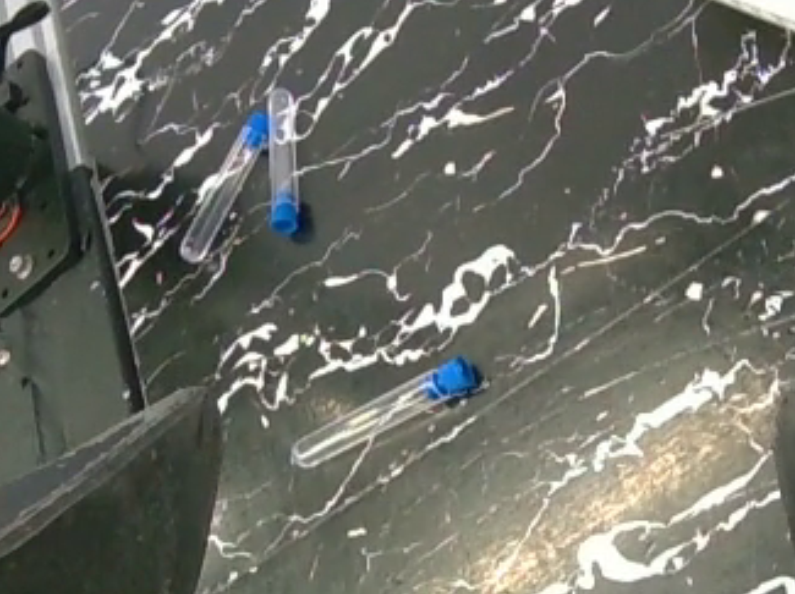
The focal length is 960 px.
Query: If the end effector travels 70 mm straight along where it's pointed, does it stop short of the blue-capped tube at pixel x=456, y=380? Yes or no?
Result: yes
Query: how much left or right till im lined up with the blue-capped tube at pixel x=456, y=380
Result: Something like 17 mm to the left.
